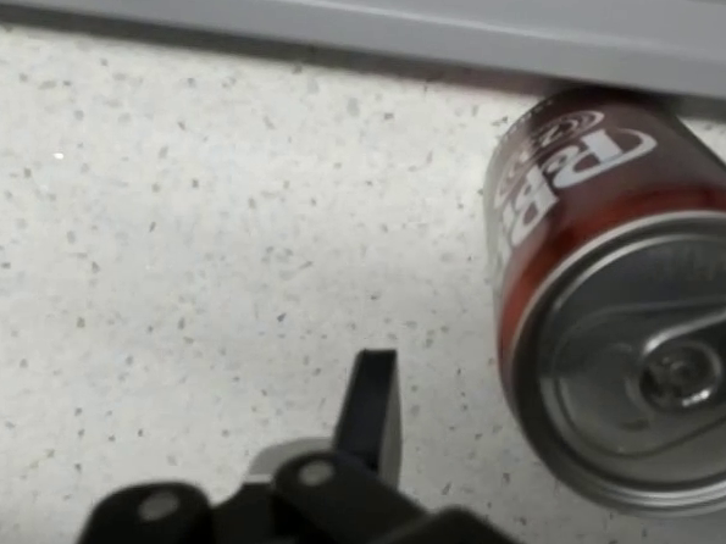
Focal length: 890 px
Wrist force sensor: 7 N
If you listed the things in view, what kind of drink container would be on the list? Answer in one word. Can
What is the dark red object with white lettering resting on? A pale speckled surface
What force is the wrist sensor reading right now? The wrist force sensor reads 7 N.
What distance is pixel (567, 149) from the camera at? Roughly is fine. 0.17 m.
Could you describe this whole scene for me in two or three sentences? A dark red soda can sits on a pale, speckled surface at the right side of the view, next to a grey edge running along the top. Dark gripper parts poke in from the bottom of the picture.
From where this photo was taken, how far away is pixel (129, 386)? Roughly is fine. 0.27 m.
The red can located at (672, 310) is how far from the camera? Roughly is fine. 0.13 m.
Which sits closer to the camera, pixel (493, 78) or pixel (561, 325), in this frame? Pixel (561, 325).
